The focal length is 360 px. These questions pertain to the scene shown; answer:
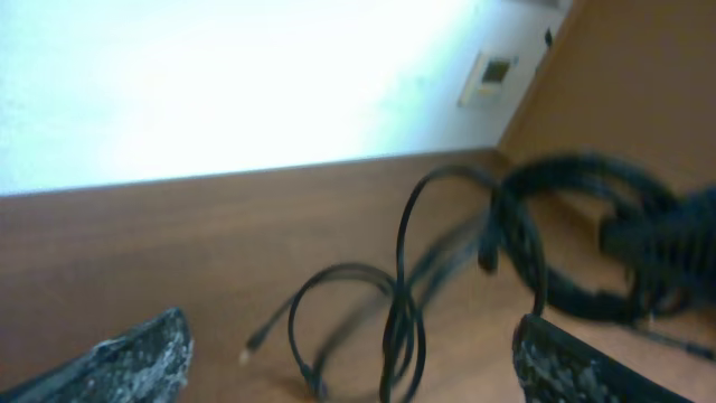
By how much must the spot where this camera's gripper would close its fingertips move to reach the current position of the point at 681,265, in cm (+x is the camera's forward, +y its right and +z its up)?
(6.5, 14.5, 0.5)

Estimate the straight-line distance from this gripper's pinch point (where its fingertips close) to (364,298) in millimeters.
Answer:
441

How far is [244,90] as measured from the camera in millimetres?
583

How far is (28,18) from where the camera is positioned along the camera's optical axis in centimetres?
40.7

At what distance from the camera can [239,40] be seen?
0.532 meters

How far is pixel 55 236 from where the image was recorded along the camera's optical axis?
1.562 feet

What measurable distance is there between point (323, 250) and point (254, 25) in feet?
1.156

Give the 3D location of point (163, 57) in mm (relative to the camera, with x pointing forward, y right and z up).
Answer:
(497, -269, 200)

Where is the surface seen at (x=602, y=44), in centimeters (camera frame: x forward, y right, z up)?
(80.0, 54.3, 35.2)

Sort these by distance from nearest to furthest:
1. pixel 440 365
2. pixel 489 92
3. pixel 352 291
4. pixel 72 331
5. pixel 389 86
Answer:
pixel 72 331, pixel 440 365, pixel 352 291, pixel 389 86, pixel 489 92

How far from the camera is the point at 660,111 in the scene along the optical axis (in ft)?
2.398

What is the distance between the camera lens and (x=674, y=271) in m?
0.162

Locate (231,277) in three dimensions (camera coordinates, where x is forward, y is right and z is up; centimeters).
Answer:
(49.6, -17.5, -10.2)

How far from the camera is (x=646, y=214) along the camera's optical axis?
16.6 cm

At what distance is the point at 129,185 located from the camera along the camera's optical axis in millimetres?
581

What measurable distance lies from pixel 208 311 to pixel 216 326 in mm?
24

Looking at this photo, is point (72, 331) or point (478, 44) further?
point (478, 44)

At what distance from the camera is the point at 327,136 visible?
2.383 ft

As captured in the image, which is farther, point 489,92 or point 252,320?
point 489,92

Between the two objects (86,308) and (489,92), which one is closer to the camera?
(86,308)

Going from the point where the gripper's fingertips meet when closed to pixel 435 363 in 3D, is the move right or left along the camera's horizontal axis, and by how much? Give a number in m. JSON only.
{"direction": "right", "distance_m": 0.101}

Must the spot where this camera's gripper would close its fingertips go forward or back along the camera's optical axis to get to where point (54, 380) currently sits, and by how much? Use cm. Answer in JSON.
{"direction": "back", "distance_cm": 3.6}

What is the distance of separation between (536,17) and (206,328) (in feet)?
2.932

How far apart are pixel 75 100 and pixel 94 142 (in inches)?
2.61

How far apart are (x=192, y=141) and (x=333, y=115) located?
0.259 meters

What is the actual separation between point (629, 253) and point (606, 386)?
13.4 centimetres

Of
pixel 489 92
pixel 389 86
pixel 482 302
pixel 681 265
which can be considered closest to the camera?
pixel 681 265
